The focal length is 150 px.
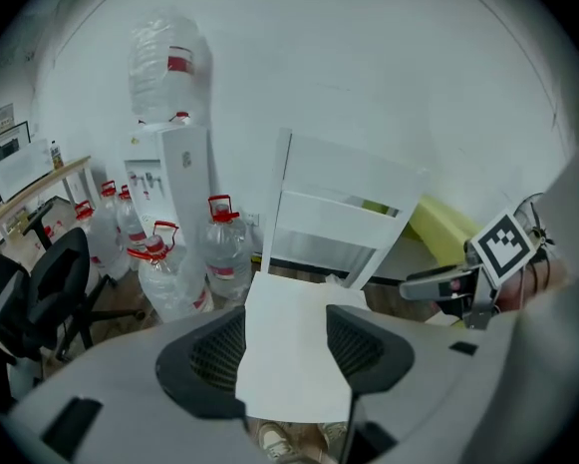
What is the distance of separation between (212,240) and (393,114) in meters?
0.99

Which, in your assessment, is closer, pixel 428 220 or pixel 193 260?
pixel 428 220

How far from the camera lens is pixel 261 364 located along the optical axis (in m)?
0.29

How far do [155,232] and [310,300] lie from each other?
65.4cm

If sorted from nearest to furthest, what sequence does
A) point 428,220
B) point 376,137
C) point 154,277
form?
point 428,220 → point 154,277 → point 376,137

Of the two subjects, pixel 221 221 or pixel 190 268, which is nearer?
pixel 190 268

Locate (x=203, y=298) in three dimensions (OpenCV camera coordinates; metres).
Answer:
(-0.404, 0.317, 0.622)

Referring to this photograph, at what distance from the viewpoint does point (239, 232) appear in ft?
2.28

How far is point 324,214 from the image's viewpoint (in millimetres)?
374

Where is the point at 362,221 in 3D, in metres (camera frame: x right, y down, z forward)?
(0.193, -0.029, 0.376)

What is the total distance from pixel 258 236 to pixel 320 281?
0.59 metres

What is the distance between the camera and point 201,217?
0.71m

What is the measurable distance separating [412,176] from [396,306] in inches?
51.30

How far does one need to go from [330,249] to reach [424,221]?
664 mm

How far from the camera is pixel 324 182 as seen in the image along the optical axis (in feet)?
1.07

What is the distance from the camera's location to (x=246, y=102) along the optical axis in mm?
519

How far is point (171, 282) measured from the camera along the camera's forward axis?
437mm

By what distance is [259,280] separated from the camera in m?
0.49

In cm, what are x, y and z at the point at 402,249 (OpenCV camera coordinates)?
(89.7, 14.5, 103.7)

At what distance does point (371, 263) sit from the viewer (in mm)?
459

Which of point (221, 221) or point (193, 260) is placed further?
point (221, 221)

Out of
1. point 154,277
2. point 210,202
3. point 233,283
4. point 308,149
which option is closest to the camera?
point 308,149

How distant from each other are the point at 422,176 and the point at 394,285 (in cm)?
137.0
